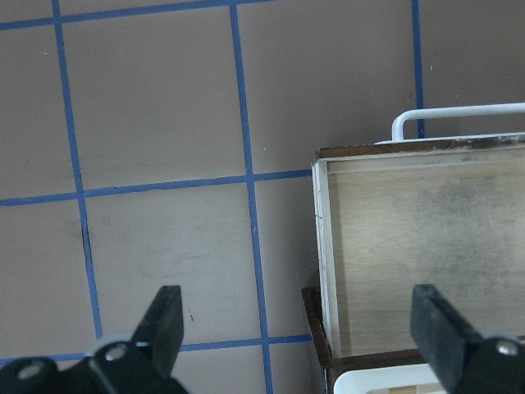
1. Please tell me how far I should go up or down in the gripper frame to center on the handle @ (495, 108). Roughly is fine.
8 cm up.
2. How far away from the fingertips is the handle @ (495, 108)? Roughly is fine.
About 33 cm.
